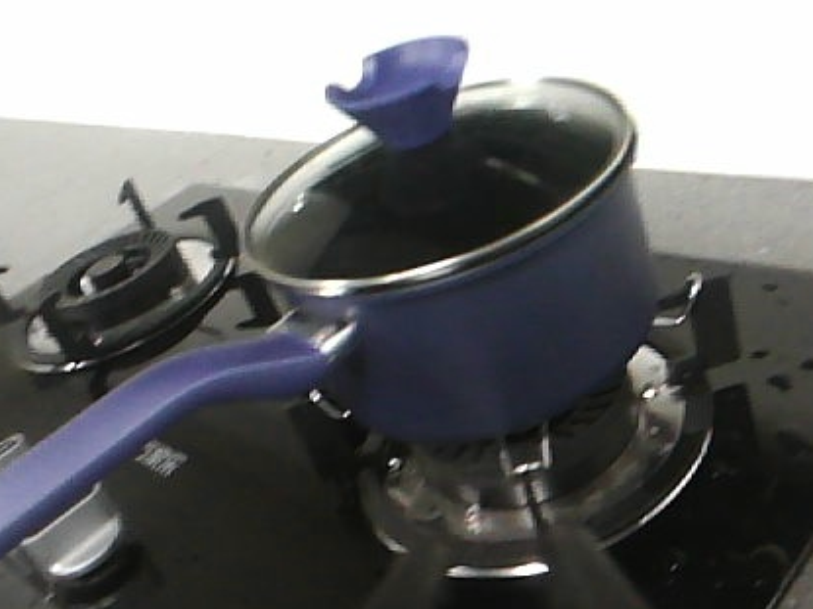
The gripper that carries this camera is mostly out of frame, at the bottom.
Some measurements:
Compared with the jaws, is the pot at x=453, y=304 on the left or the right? Left
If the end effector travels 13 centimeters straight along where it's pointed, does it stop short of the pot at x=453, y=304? Yes
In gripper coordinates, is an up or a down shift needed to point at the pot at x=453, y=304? Down
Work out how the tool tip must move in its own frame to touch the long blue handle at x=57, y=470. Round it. 13 centimeters left, 7 centimeters down and 16 centimeters forward
